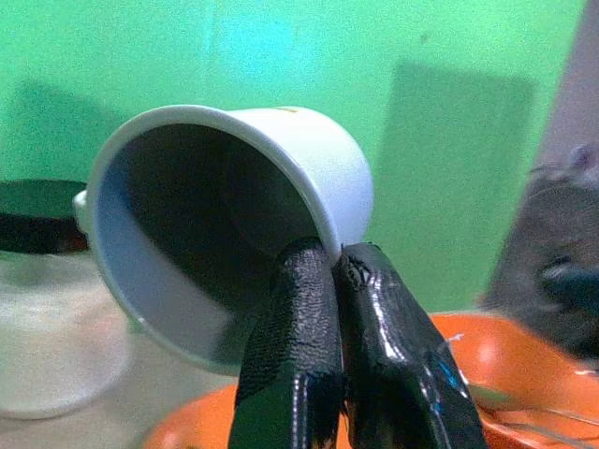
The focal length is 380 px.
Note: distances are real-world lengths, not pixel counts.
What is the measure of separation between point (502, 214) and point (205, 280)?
1.701 feet

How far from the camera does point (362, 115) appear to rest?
414mm

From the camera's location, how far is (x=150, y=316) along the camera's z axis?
0.366 feet

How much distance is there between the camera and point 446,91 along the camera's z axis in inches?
17.35

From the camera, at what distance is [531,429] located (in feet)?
1.160

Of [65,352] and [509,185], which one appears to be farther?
[509,185]

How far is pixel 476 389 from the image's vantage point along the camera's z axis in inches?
15.14

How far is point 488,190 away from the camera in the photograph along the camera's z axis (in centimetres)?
51.6

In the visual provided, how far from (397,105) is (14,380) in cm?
42.5

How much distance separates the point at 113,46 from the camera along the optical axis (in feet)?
1.026

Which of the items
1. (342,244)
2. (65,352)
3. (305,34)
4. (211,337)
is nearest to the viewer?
(342,244)

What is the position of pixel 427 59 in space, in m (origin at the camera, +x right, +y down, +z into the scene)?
(0.139, -0.184, 0.419)

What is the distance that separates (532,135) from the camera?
1.668ft

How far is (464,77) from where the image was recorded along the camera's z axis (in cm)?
44.3

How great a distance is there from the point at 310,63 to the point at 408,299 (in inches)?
13.96

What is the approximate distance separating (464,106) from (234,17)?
28.4cm

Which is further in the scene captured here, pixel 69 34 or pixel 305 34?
pixel 305 34

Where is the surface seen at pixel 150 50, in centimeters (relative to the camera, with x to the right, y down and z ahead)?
(-12.8, -15.0, 32.3)

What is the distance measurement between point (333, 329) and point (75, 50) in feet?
1.125

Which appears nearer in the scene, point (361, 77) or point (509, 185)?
point (361, 77)

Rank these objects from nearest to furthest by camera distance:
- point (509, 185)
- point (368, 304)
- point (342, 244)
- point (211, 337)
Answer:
point (368, 304), point (342, 244), point (211, 337), point (509, 185)

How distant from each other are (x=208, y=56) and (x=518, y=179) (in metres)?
0.437

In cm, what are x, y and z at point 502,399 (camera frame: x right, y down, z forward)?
(19.6, 17.0, 37.1)
